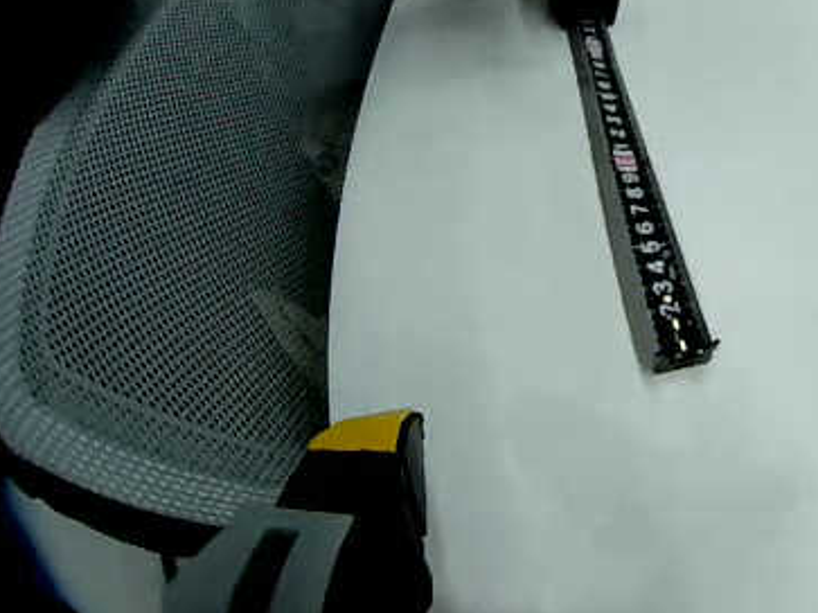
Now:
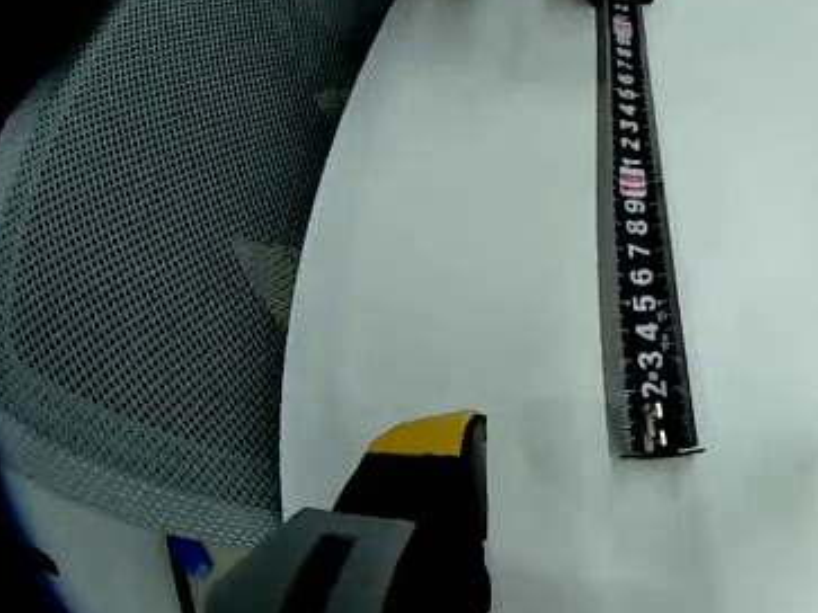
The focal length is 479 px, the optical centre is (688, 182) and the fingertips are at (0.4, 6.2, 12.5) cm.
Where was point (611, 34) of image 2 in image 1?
[586, 49]
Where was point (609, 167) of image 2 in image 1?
[606, 156]
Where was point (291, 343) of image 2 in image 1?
[332, 364]
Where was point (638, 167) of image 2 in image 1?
[628, 150]
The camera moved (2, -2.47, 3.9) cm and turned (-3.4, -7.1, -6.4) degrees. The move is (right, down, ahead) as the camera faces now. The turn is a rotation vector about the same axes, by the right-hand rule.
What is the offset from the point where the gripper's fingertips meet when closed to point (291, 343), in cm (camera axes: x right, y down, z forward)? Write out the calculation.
Same point in image 1: (332, 364)
Lens distortion: too large to triangulate
Depth by eye ≈ 13.8 cm
Right of the camera ≈ -16.3 cm
Down from the camera ≈ 6.6 cm
From the fingertips = (right, down, depth) − fingertips = (-16.3, 6.6, 13.8) − (0.4, 6.2, 12.5) = (-16.7, 0.4, 1.3) cm
Between the fingers? no
